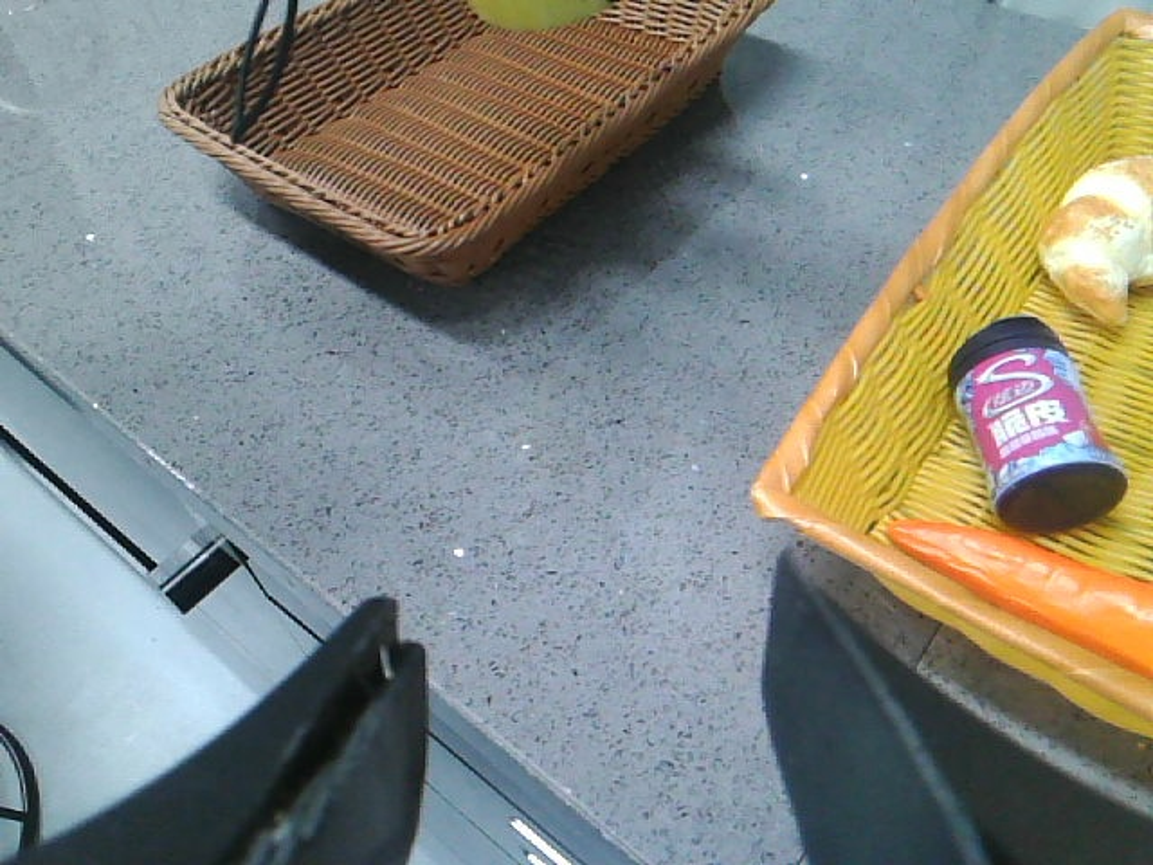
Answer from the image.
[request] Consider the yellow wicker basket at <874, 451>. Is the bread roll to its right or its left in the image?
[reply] right
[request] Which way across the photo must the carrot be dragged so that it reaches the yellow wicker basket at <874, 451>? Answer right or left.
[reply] left
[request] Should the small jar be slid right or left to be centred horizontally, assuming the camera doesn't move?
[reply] left
